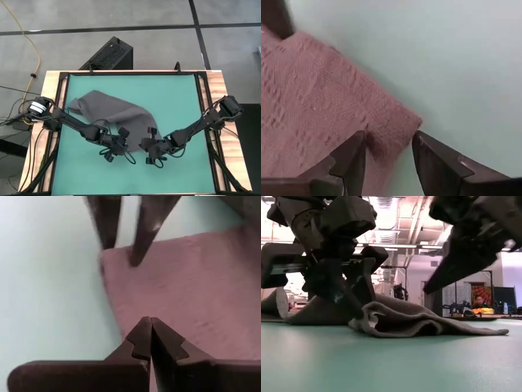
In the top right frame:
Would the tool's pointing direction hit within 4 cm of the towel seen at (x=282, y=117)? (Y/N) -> N
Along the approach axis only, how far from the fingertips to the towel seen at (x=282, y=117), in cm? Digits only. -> 2.7
